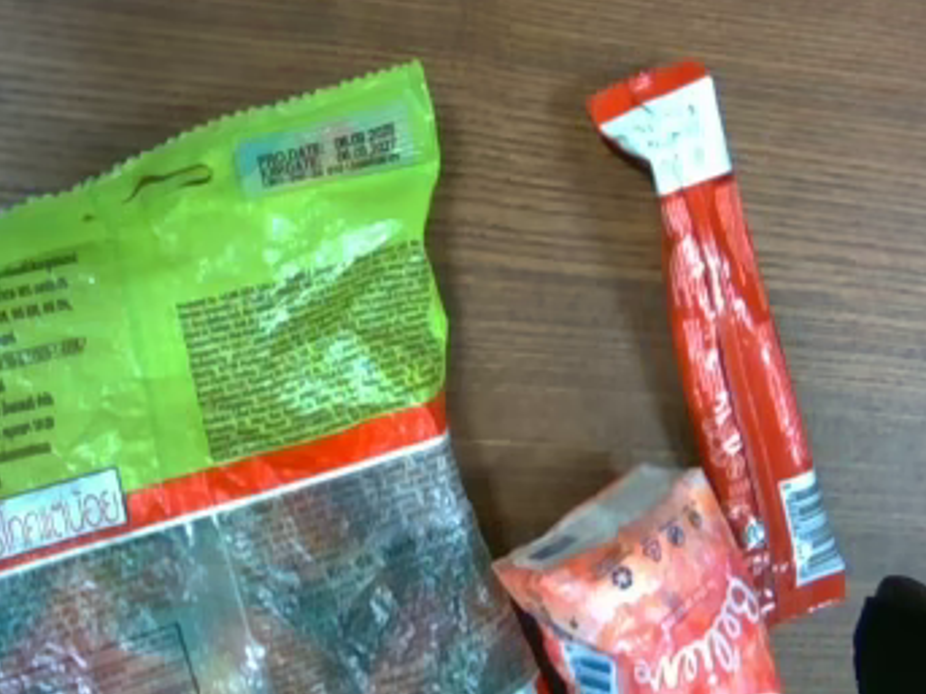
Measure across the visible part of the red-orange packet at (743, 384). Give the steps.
True size ~ 15.1 cm
Edges: (643, 75), (816, 606)
Size in the image = sqrt((816 - 643)**2 + (606 - 75)**2) = 558 px
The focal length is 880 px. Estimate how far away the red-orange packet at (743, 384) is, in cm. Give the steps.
Depth = focal length * true size / size in the image = 880 * 15.1 / 558 = 23.8 cm
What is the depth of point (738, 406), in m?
0.229
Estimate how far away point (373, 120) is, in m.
0.196
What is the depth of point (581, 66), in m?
0.233
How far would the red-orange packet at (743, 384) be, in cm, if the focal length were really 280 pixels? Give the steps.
Depth = focal length * true size / size in the image = 280 * 15.1 / 558 = 7.6 cm
